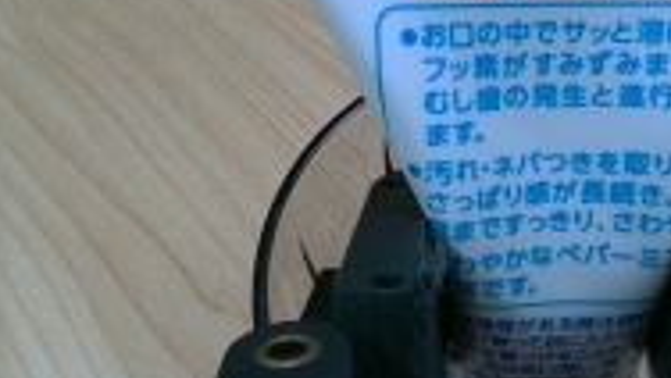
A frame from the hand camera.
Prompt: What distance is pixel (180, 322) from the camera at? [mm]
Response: The distance from the camera to pixel (180, 322) is 219 millimeters.

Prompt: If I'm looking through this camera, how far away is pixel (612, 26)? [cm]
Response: The camera is separated from pixel (612, 26) by 7.0 centimeters.

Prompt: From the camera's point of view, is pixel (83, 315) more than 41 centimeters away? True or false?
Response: False.

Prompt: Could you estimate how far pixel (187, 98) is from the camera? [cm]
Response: From where the picture was taken, pixel (187, 98) is about 26.1 centimeters away.

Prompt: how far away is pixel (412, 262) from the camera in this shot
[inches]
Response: The depth of pixel (412, 262) is 3.1 inches.

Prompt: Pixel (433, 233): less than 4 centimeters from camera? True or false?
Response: False.

